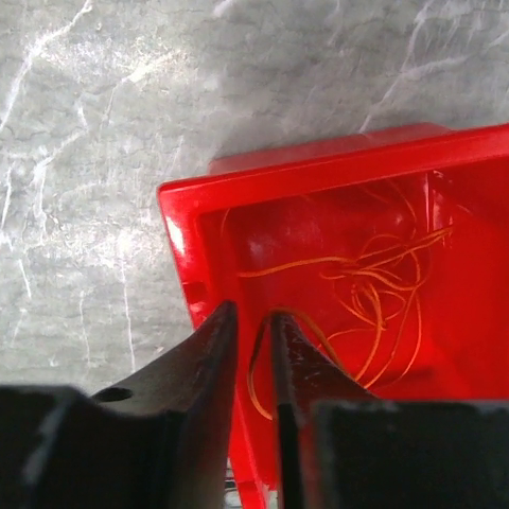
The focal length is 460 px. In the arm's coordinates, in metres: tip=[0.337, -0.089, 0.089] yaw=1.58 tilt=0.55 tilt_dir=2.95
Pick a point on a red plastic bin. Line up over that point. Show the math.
Red plastic bin: at (295, 227)
Where the gripper would land: (243, 240)
Error right in the image ≈ 0.025 m
Error up in the image ≈ 0.006 m
Image right, in the arm's axes = (cos(yaw), sin(yaw)) = (cos(1.58), sin(1.58)) = (-0.009, 1.000)
Image up, in the arm's axes = (-sin(yaw), cos(yaw)) = (-1.000, -0.009)
Move = error right · image right + error up · image up = 0.025 · (-0.009, 1.000) + 0.006 · (-1.000, -0.009) = (-0.006, 0.025) m
Goal = tip + move = (0.337, -0.089) + (-0.006, 0.025) = (0.331, -0.064) m
Length of the move = √((-0.006)² + 0.025²) = 0.026 m
Lined up already (within 0.02 m)? 0.026 ≥ 0.02, so no
